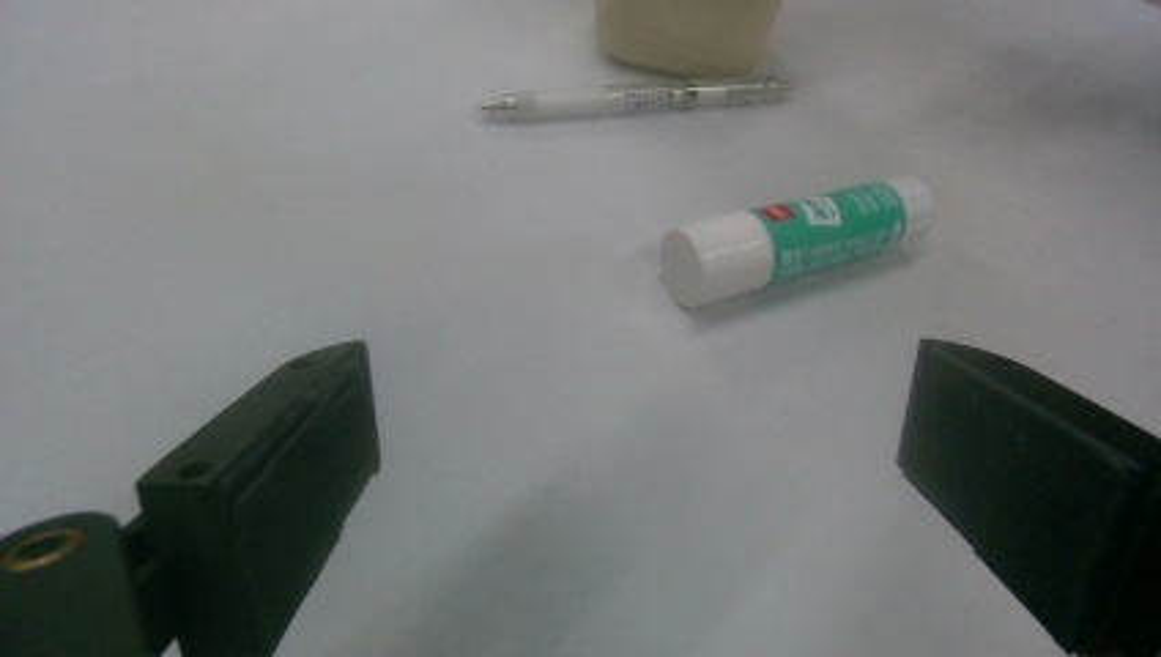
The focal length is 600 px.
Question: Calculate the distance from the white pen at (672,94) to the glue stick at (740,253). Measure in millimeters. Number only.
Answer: 115

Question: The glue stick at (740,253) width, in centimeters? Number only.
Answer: 2.4

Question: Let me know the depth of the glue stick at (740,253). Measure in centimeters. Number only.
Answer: 17.8

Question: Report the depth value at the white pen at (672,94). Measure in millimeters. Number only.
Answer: 260

